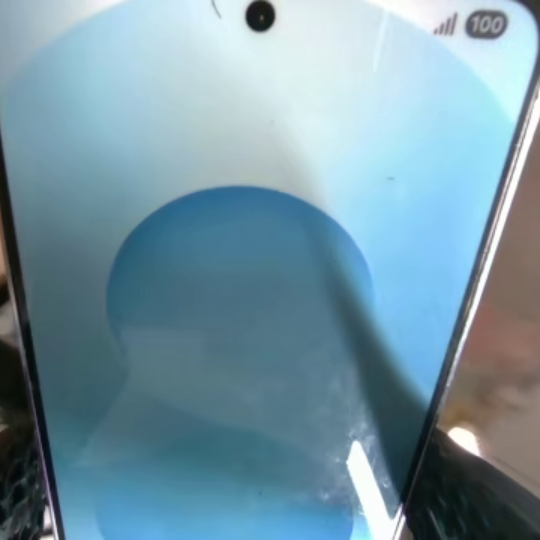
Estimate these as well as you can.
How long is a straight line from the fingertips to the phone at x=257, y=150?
roughly 5.9 cm
